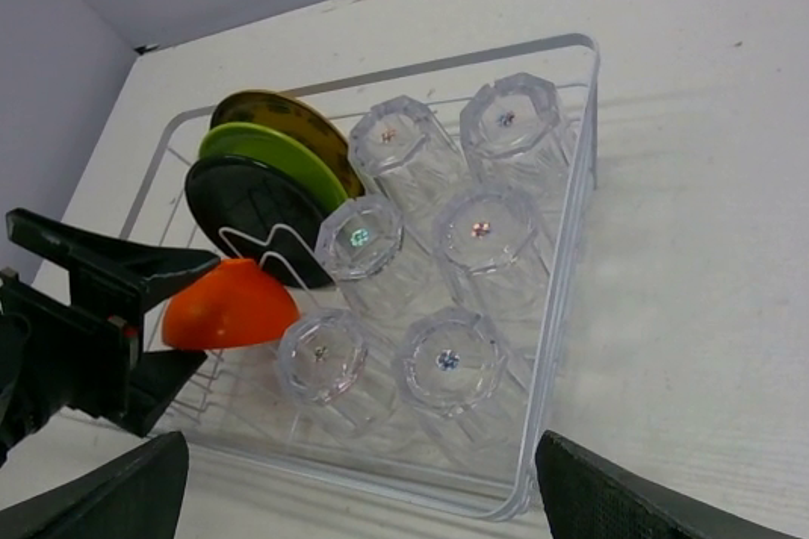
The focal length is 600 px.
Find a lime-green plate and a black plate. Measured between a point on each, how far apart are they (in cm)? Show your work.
Lime-green plate: pixel (257, 143), depth ≈ 44.7 cm
Black plate: pixel (235, 193), depth ≈ 47.4 cm
Offset across the image ≈ 3.8 cm
Depth offset = 47.4 - 44.7 = 2.7 cm
Total distance = √(offset across the image² + depth offset²) = √(3.8² + 2.7²) = 4.7 cm
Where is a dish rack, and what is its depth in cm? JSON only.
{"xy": [232, 411], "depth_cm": 53.8}
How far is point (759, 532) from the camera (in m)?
0.084
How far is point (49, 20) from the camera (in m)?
0.836
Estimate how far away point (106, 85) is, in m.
0.919
